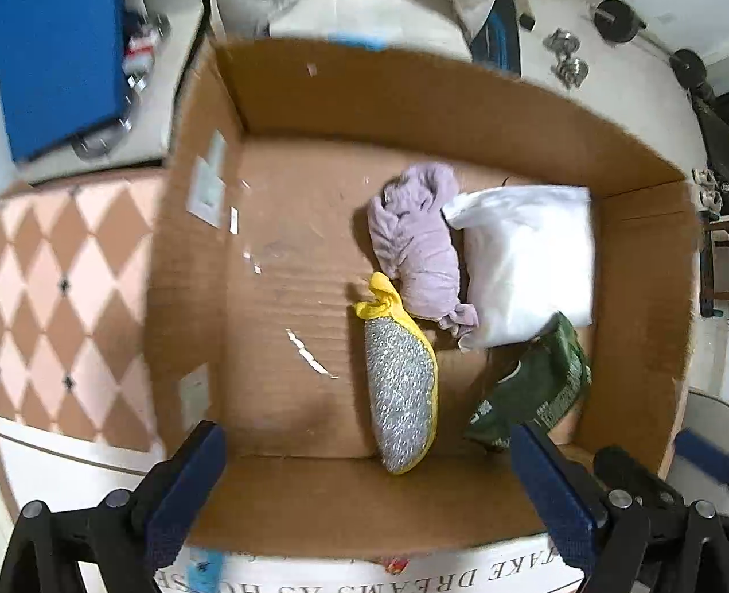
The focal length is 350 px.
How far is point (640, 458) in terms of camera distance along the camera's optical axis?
0.20 metres

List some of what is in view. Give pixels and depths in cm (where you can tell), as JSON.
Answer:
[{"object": "white pillow pack", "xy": [531, 258], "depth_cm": 20.4}, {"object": "lilac cloth", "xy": [422, 247], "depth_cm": 21.3}, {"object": "checkered table", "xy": [55, 298]}, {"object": "green packet", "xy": [537, 384], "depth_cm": 20.9}, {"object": "cardboard box", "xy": [456, 103], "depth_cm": 18.5}]

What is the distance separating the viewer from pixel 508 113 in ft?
0.60

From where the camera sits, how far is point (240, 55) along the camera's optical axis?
0.474 feet

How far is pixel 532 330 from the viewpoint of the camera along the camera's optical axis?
0.21 m

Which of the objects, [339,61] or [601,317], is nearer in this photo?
[339,61]

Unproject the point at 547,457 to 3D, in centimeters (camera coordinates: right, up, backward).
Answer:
(5.1, -4.4, -8.1)

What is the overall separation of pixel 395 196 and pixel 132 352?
0.23 m

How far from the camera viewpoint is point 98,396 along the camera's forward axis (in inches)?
8.81

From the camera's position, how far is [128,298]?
0.752 feet

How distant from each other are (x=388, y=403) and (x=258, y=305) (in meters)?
0.11

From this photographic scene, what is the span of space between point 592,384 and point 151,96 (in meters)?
0.79

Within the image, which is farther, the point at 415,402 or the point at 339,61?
the point at 415,402

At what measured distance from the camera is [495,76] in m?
0.15

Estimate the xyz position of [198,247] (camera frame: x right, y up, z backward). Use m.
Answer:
(-0.091, 0.028, -0.179)

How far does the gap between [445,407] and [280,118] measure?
0.24 metres

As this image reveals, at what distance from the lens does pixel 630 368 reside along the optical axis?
0.23 meters

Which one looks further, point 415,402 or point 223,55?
point 415,402
